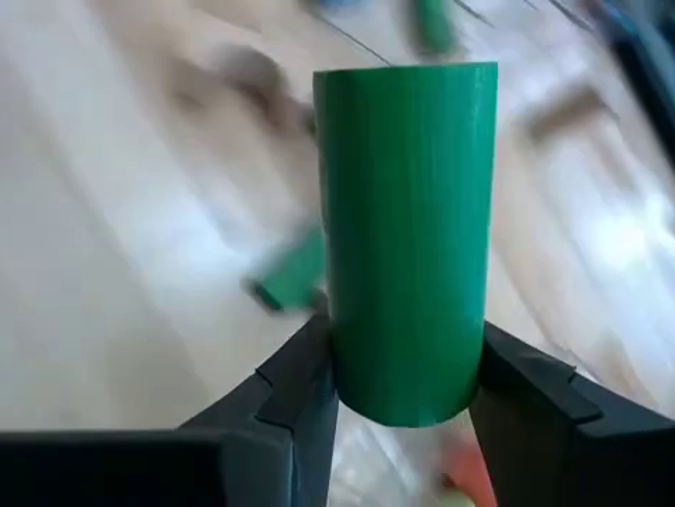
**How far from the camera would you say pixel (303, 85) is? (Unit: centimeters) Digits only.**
25.7

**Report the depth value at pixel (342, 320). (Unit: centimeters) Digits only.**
8.5

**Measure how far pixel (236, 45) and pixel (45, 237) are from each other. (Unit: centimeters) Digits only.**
12.3

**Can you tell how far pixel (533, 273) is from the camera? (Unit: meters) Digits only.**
0.312

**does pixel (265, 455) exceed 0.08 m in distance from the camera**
no

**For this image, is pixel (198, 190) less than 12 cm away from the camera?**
no

